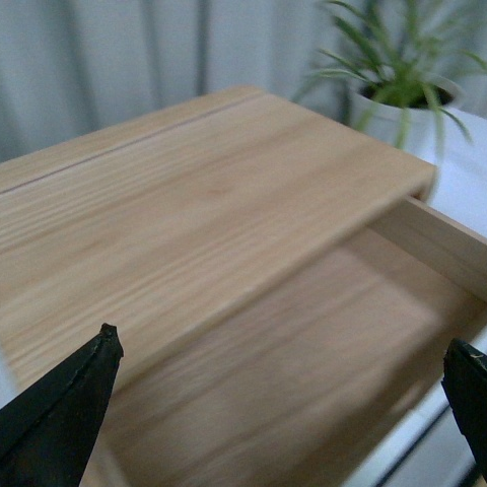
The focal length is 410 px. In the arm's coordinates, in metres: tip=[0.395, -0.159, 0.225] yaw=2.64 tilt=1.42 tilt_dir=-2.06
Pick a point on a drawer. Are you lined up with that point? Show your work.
Drawer: pixel (284, 396)
Spot straight below the gripper: (265, 485)
Offset right in the picture ≈ 0.020 m
Offset up in the picture ≈ 0.093 m
Picture right, in the arm's axes = (cos(yaw), sin(yaw)) = (cos(2.64), sin(2.64)) = (-0.877, 0.481)
Picture up, in the arm's axes = (-sin(yaw), cos(yaw)) = (-0.481, -0.877)
Move = offset right · picture right + offset up · picture up = 0.020 · (-0.877, 0.481) + 0.093 · (-0.481, -0.877) = (-0.062, -0.072) m
New position = tip + move = (0.395, -0.159) + (-0.062, -0.072) = (0.333, -0.231) m
Distance to move = √((-0.062)² + (-0.072)²) = 0.095 m
Lined up (within 0.02 m)? 0.095 ≥ 0.02, so no
